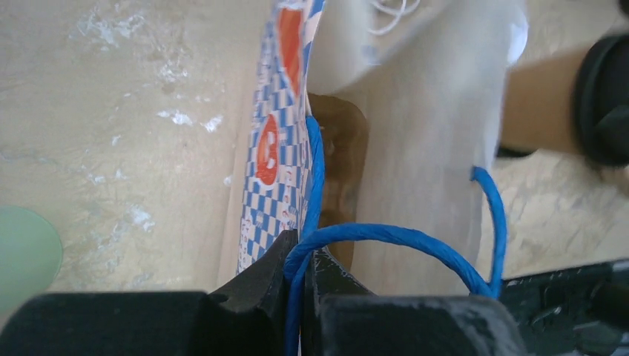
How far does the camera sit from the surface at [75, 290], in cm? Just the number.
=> 36.0
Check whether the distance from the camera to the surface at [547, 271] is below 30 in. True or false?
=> true
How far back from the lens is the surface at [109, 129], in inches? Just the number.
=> 13.8
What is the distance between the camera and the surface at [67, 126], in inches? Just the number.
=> 13.5
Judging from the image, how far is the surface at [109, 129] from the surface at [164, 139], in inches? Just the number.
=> 2.3
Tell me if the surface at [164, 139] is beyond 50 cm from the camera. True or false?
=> false
